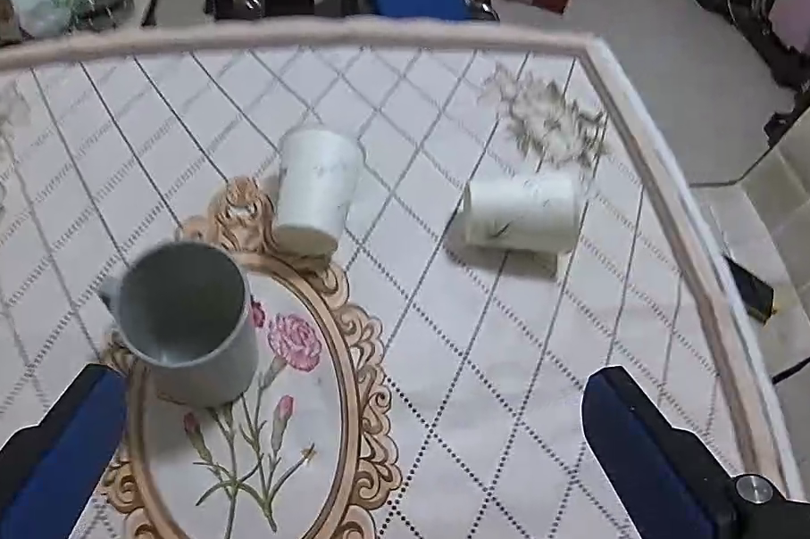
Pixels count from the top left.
Input: Reading the objects left to right like words in a sentence, does the grey metal mug near (180, 305) come before or after the white paper cup near (320, 160)?
Output: before
Input: Would the grey metal mug near (180, 305) be left of centre in a horizontally flipped copy of this image?
Output: no
